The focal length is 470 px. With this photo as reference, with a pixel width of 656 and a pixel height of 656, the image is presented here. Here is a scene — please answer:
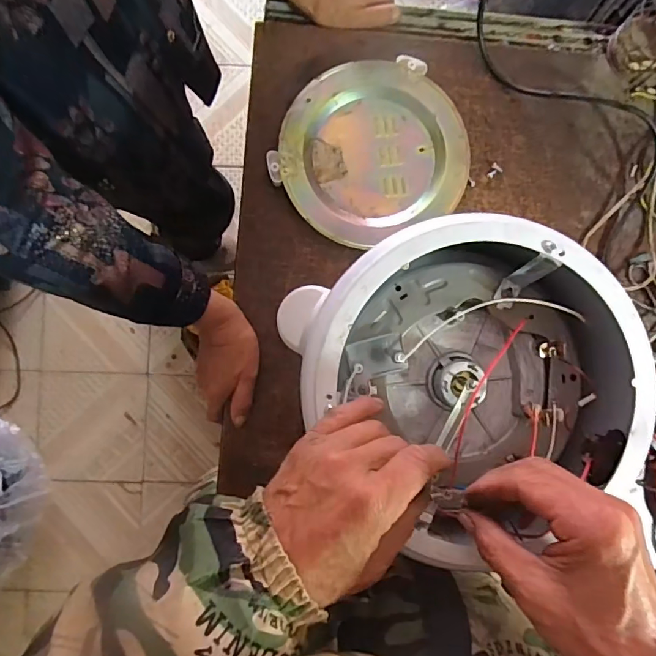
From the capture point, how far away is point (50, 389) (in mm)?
1137

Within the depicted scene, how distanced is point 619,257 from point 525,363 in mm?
246

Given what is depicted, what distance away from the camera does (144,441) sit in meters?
1.192

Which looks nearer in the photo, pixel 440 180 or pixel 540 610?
pixel 540 610

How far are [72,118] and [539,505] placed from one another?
0.413 metres

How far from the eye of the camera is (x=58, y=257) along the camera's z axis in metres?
0.333

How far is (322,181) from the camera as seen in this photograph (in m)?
0.512

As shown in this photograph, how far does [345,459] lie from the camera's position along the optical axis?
26.8 centimetres

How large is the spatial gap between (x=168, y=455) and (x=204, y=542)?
1.033m

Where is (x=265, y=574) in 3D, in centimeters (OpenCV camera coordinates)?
(-3.3, 13.1, 24.9)

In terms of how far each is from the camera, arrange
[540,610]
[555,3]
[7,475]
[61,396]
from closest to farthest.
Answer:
[540,610], [555,3], [7,475], [61,396]

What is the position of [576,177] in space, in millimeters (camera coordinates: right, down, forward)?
(283, -172, 536)

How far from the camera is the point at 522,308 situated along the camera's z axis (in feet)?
1.253

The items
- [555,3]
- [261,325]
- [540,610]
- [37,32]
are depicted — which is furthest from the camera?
[555,3]

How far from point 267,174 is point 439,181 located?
0.616 feet

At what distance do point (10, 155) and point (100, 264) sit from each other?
9.0 cm

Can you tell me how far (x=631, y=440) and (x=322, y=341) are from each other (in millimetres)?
228

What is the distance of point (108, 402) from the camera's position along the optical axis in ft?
3.868

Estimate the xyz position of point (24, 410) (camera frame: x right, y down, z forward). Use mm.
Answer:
(-725, 198, 1123)

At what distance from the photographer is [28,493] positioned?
1.054 m

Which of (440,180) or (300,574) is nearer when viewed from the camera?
(300,574)

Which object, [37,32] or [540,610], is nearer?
[540,610]

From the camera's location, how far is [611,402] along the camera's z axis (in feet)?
1.229
